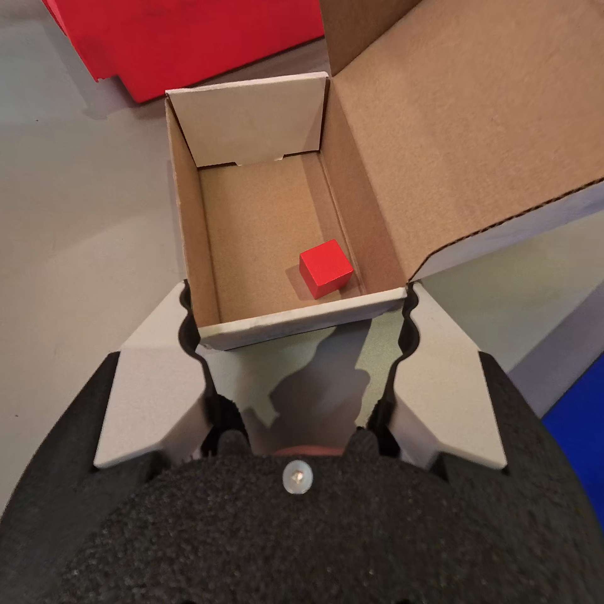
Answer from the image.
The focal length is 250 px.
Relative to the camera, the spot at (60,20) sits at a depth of 16.0 centimeters.
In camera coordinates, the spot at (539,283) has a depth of 18.9 centimeters.
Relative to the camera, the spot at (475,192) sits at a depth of 10.8 centimeters.
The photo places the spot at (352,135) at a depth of 15.2 centimeters.
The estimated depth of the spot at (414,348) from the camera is 8.7 centimeters.
